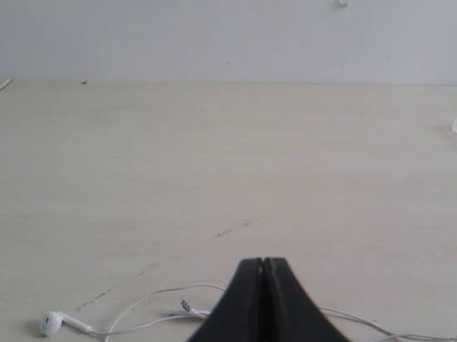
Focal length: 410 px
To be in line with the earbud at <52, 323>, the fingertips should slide 149 millimetres to the left.
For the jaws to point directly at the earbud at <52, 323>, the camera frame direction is down.
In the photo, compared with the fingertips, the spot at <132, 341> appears lower.
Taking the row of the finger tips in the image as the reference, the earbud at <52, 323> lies below it.
